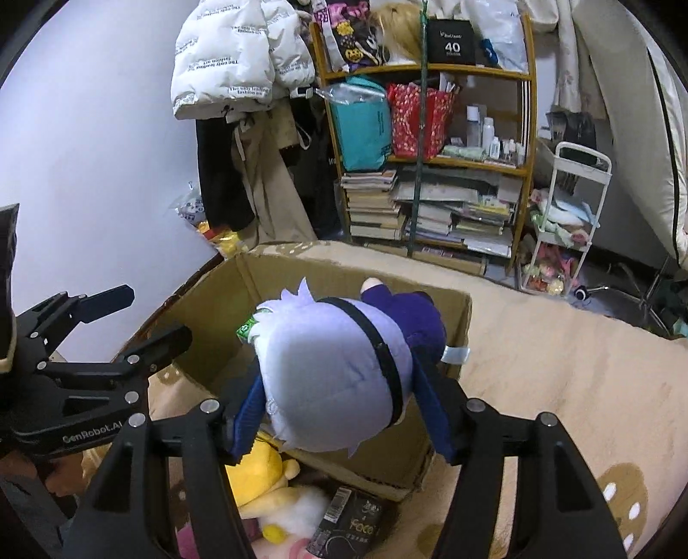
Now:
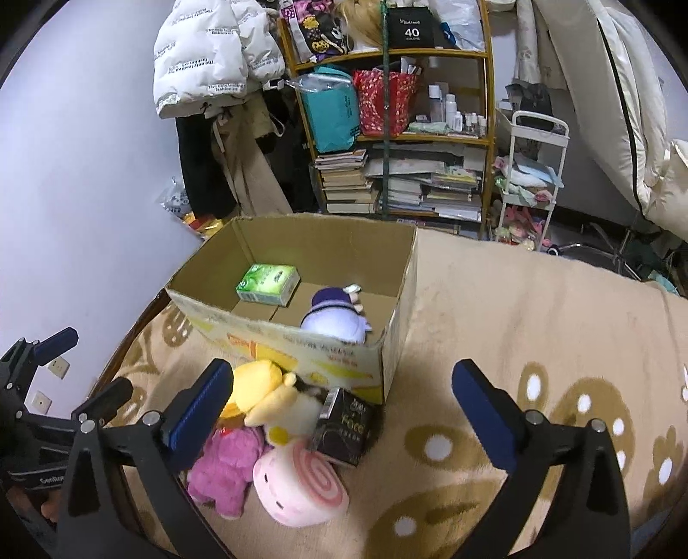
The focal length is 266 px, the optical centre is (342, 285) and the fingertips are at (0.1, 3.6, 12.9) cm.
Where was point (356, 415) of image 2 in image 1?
[367, 517]
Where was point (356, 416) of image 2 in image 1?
[367, 518]
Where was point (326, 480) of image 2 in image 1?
out of view
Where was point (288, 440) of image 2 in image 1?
[285, 537]
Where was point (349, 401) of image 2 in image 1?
[361, 504]
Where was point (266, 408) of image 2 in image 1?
[262, 505]
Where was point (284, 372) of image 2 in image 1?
[285, 458]
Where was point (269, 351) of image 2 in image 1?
[268, 436]
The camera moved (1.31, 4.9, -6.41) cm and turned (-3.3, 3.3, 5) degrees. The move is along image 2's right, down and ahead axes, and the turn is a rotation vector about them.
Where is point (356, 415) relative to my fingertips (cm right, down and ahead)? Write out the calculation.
Match in image 1: (367, 517)
Lens distortion: too large to triangulate
Depth ≈ 22.0 cm
Right of the camera ≈ 1.2 cm
Down from the camera ≈ 11.8 cm
Offset = (right, down, depth) − fingertips = (1.2, 11.8, 22.0) − (0.1, 3.6, 12.9) = (1.1, 8.2, 9.1) cm
Between the fingers? no
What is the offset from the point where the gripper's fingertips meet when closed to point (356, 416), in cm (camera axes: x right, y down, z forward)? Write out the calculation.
Match in image 1: (367, 518)
Lens distortion: too large to triangulate
Depth ≈ 22.0 cm
Right of the camera ≈ 1.2 cm
Down from the camera ≈ 11.8 cm
Offset = (right, down, depth) − fingertips = (1.2, 11.8, 22.0) − (0.1, 3.6, 12.9) = (1.1, 8.2, 9.1) cm
Between the fingers? no
